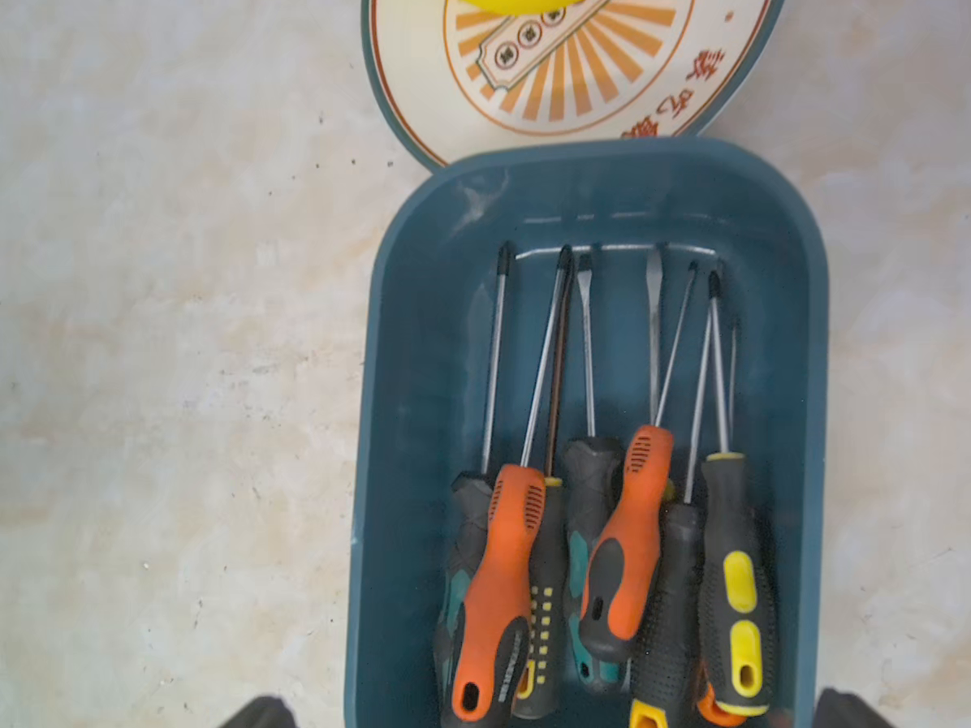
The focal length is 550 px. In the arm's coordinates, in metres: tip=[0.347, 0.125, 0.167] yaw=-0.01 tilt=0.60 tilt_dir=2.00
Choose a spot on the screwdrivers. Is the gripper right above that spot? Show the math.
Screwdrivers: at (630, 541)
Going straight down, the gripper lands at: (646, 555)
Offset right in the picture ~ -0.006 m
Offset up in the picture ~ 0.004 m
Picture right, in the arm's axes = (cos(yaw), sin(yaw)) = (cos(-0.01), sin(-0.01)) = (1.000, -0.010)
Picture up, in the arm's axes = (-sin(yaw), cos(yaw)) = (0.010, 1.000)
Move = offset right * picture right + offset up * picture up = -0.006 * (1.000, -0.010) + 0.004 * (0.010, 1.000) = (-0.006, 0.004) m
Goal = tip + move = (0.347, 0.125) + (-0.006, 0.004) = (0.341, 0.129) m
Distance to move = sqrt((-0.006)**2 + 0.004**2) = 0.007 m
Lined up (within 0.02 m)? 0.007 < 0.02, so yes
